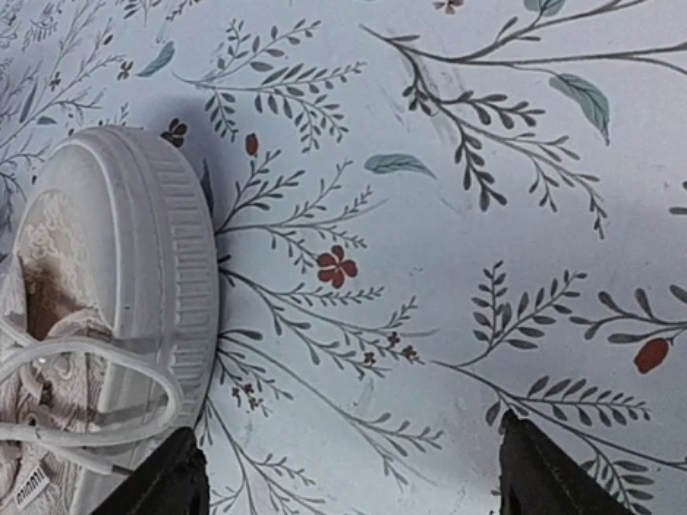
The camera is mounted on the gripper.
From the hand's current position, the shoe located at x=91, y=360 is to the left.
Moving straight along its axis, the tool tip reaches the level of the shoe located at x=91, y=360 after 4.5 cm.
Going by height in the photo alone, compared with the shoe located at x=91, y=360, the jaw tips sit lower.
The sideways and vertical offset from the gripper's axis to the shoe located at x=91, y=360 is 8.5 cm to the left and 2.3 cm down.
